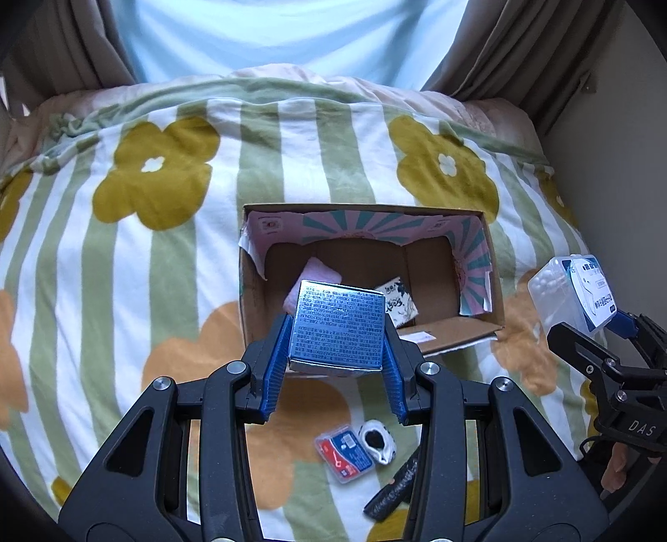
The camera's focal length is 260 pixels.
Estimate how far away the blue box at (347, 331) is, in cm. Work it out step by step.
Physical size ≈ 3.5 cm
Edges: (293, 324), (383, 337)
Size in the image = √((383 - 293)² + (337 - 324)²) = 91 px
Distance from the camera = focal length · physical size / size in the image = 260 · 3.5 / 91 = 10.0 cm
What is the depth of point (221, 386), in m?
0.06
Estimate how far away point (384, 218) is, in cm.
31.0
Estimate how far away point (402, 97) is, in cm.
54.9
